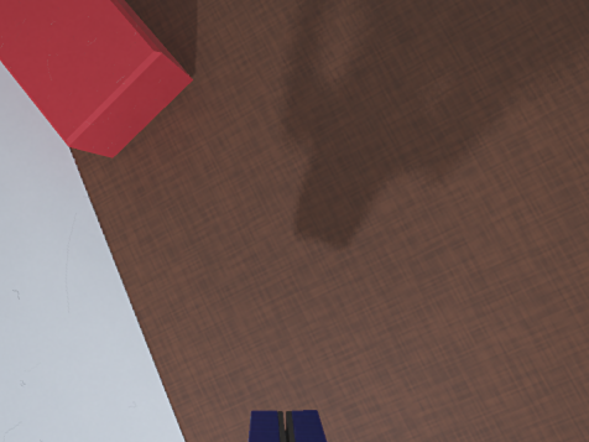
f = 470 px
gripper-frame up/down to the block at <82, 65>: Up 9.4cm.
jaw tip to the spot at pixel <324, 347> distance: 4.8cm.
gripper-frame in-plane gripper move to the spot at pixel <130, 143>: Left 5.7cm, up 6.3cm.
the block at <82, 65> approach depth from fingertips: 6.0cm.
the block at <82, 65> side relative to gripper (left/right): Left.
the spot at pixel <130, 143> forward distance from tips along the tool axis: 8.5cm.
